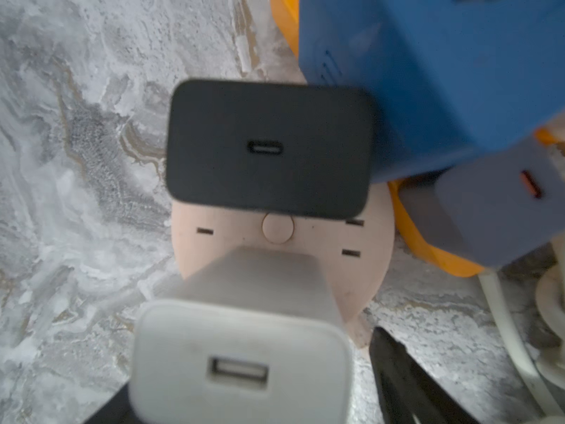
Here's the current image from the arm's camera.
closest to lens, point x=120, y=111 or the grey-blue plug near x=504, y=205 = The grey-blue plug near x=504, y=205
the black plug near x=268, y=146 depth value = 55 mm
closest to lens, point x=105, y=71 or the blue cube strip near x=467, y=73 = The blue cube strip near x=467, y=73
